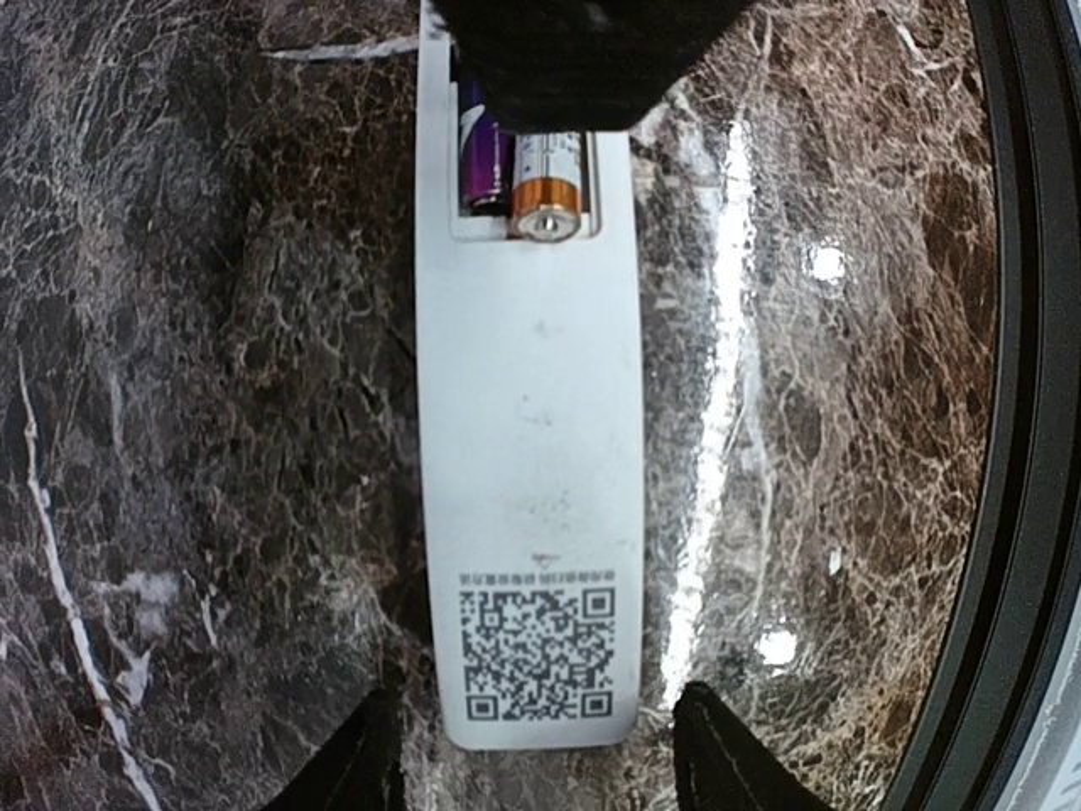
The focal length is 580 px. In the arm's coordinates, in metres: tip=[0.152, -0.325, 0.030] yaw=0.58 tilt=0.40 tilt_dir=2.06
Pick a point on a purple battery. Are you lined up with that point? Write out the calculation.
Purple battery: pixel (485, 147)
Where the gripper would land: (540, 714)
Gap right in the image ≈ -0.008 m
Gap up in the image ≈ 0.096 m
Image right, in the arm's axes = (cos(yaw), sin(yaw)) = (cos(0.58), sin(0.58)) = (0.836, 0.548)
Image up, in the arm's axes = (-sin(yaw), cos(yaw)) = (-0.548, 0.836)
Move = gap right × image right + gap up × image up = -0.008 × (0.836, 0.548) + 0.096 × (-0.548, 0.836) = (-0.059, 0.076) m
Goal = tip + move = (0.152, -0.325) + (-0.059, 0.076) = (0.093, -0.249) m
Distance to move = √((-0.059)² + 0.076²) = 0.096 m
Lined up (within 0.02 m)? 0.096 ≥ 0.02, so no
